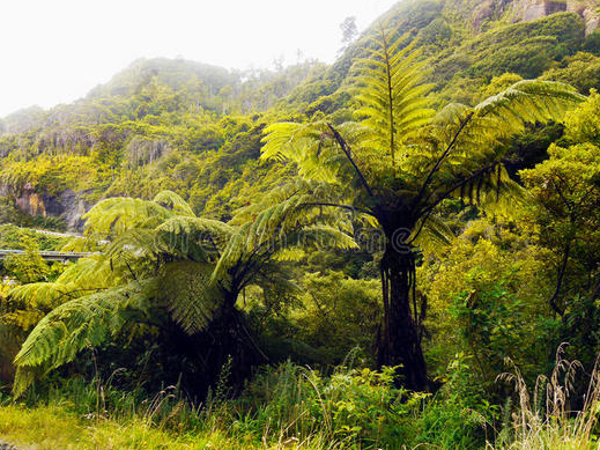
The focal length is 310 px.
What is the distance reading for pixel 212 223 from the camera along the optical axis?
146 inches

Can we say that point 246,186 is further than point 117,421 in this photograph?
Yes

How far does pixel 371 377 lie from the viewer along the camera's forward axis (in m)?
2.20

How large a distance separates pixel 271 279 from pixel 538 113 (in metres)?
3.31

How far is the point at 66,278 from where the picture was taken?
13.4 feet

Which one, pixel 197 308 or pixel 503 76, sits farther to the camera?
pixel 503 76

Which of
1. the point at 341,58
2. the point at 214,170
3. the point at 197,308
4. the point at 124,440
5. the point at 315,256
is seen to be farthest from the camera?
the point at 341,58

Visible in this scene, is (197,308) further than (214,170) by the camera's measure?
No

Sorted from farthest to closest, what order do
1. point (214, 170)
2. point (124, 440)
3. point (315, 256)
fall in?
point (214, 170)
point (315, 256)
point (124, 440)

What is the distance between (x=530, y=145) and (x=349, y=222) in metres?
13.0

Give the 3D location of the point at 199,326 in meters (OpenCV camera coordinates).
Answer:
(-0.97, 0.98, 2.89)

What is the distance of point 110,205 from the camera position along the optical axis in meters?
4.02

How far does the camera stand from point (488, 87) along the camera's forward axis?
16635 millimetres

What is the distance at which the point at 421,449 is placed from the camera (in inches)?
75.7

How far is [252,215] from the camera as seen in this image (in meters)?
3.98

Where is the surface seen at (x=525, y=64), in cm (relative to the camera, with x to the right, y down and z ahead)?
(1481, -1059, 2077)

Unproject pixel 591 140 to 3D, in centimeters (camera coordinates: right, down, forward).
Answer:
(324, -94, 354)

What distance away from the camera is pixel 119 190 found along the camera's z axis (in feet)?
89.5

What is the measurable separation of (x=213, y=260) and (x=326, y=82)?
1540 inches

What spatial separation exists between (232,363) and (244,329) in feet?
1.45

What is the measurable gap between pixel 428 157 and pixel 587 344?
6.26ft

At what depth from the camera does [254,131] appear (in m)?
24.6

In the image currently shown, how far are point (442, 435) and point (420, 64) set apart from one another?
3.07 m
